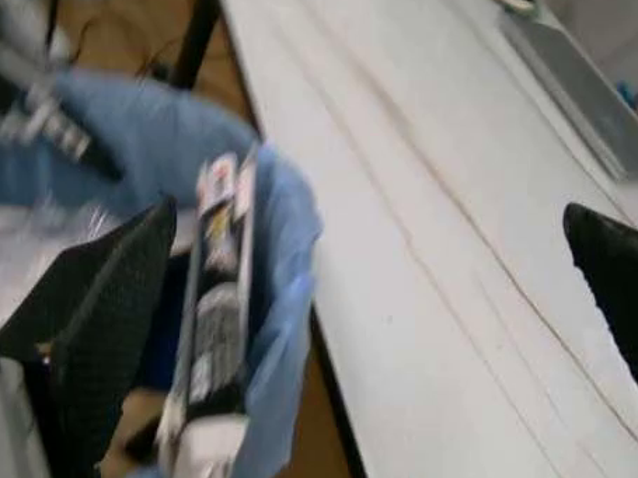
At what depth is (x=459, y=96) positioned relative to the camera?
0.63m

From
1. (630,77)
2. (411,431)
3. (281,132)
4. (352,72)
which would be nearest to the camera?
(411,431)

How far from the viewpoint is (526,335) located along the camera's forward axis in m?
0.42

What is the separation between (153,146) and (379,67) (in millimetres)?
336

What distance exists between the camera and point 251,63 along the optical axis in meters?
0.49

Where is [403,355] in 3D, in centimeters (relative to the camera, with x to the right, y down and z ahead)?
(6.5, 6.7, 35.7)

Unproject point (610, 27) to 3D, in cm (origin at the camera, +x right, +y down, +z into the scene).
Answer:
(158.7, -86.3, 240.5)

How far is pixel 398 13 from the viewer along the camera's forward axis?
0.70 meters

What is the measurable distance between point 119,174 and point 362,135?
0.825 feet

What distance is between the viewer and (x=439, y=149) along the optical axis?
1.751 feet

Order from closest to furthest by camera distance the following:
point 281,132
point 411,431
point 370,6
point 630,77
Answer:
point 411,431, point 281,132, point 370,6, point 630,77

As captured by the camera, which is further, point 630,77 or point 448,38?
point 630,77

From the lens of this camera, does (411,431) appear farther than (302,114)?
No

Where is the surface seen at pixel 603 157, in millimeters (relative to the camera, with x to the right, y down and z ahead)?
(420, -90, 662)

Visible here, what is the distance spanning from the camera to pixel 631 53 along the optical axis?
2.32 meters

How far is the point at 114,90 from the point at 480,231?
1.180ft

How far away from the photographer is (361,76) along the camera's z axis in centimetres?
55.7

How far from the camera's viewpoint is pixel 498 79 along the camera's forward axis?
0.70 metres

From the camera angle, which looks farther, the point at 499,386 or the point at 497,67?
the point at 497,67

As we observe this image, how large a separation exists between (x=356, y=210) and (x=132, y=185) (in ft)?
0.64

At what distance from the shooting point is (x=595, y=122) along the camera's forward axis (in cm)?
69.4

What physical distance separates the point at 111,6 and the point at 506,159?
1.60 metres
